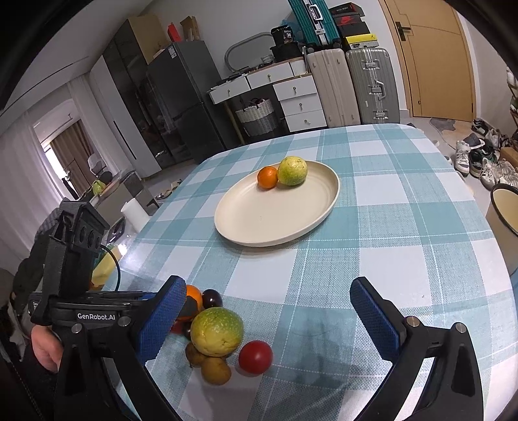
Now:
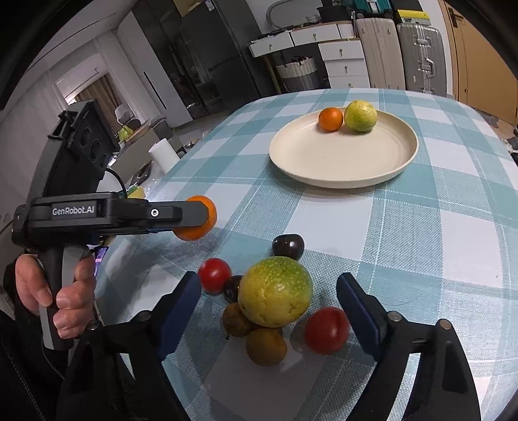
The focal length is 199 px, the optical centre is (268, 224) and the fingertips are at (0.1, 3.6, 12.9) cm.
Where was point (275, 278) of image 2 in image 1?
[209, 322]
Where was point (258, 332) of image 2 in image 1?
[207, 360]
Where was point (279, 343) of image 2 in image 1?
[223, 368]
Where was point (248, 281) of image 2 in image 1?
[193, 326]
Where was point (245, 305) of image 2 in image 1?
[194, 342]
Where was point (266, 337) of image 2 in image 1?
[212, 363]
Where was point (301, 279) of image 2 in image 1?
[228, 322]
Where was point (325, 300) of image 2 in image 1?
[256, 336]
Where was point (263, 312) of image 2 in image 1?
[205, 345]
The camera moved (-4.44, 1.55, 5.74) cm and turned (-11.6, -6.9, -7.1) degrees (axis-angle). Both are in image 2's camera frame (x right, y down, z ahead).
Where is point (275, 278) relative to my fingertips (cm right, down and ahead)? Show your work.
Match in image 1: (209, 322)
Lens distortion: too large to triangulate
Estimated depth ≈ 11.7 cm
Right of the camera = (x - centre x) · depth / focal length = (275 - 268) · 11.7 / 199 = 0.4 cm
Down from the camera = (y - centre y) · depth / focal length = (278 - 224) · 11.7 / 199 = 3.2 cm
Offset = (right, down, depth) - fingertips = (0.4, 3.2, 11.7) - (0.1, 3.6, 12.9) = (0.3, -0.4, -1.2) cm
Would closing now pinch that exact spot? yes
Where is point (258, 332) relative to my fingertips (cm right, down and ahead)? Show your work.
Match in image 1: (207, 360)
Lens distortion: too large to triangulate
Estimated depth ≈ 12.0 cm
Right of the camera ≈ -0.6 cm
Down from the camera ≈ 7.3 cm
Offset = (right, down, depth) - fingertips = (-0.6, 7.3, 12.0) - (0.1, 3.6, 12.9) = (-0.7, 3.7, -0.9) cm
Would closing now pinch that exact spot? no
